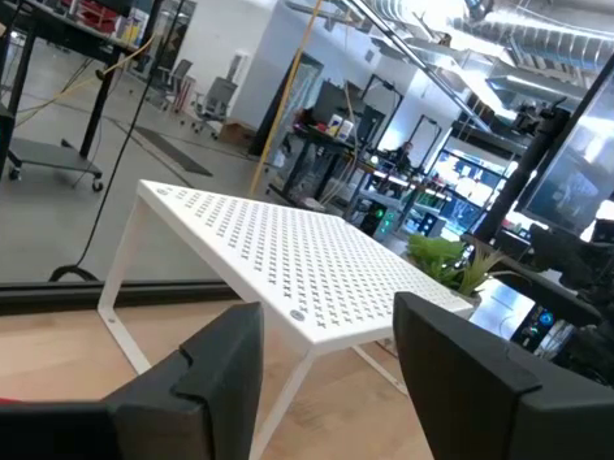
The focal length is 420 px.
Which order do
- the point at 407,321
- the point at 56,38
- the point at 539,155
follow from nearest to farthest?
the point at 407,321, the point at 539,155, the point at 56,38

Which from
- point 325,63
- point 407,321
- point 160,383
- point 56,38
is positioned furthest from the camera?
point 325,63

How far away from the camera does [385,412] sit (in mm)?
455

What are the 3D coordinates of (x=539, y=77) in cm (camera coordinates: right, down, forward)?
(208.0, -137.0, 387.3)

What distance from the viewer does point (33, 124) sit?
2931 mm

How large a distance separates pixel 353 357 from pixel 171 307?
23.6cm

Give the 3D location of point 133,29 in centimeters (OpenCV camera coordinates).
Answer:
(-98.0, -113.3, 232.5)

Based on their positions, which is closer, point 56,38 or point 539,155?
point 539,155

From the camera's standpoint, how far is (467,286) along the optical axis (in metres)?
0.59

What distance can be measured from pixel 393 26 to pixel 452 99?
38.21 inches

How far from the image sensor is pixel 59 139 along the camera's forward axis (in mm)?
2887

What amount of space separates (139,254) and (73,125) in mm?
1780

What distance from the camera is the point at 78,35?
7.111ft

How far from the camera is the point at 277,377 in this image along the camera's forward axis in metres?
0.42

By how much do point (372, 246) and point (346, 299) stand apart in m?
0.22

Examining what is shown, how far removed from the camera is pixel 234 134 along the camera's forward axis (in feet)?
15.93

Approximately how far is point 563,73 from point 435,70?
110.5cm

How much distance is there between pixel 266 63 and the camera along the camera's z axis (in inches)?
184.55

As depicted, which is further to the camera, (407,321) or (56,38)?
(56,38)

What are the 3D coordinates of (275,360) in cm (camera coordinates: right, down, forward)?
(-3.5, 14.1, 45.0)

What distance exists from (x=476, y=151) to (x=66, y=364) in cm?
415.6

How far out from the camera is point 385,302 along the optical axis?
36.1 centimetres

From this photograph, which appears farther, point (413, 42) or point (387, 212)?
point (413, 42)
